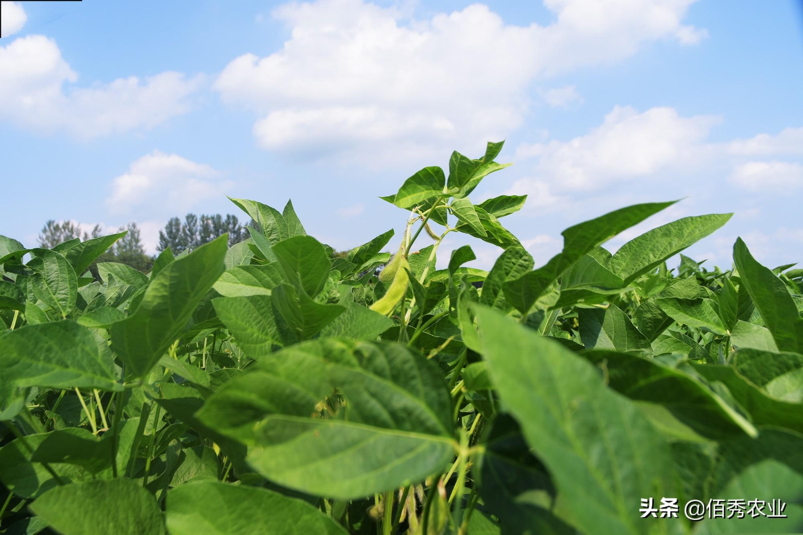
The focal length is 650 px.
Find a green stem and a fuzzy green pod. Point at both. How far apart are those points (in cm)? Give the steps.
Green stem: pixel (116, 423), depth ~ 37.5 cm
Fuzzy green pod: pixel (394, 286), depth ~ 50.3 cm
Offset in the image plane ~ 17.6 cm
Depth offset = 50.3 - 37.5 = 12.8 cm
Straight-line distance = sqrt(offset in the image plane**2 + depth offset**2) = sqrt(17.6**2 + 12.8**2) = 21.8 cm
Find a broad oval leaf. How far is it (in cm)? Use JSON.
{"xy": [355, 427], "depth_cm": 27.1}
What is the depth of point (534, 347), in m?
0.239
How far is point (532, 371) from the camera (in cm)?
23.6
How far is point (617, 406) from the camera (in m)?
0.239
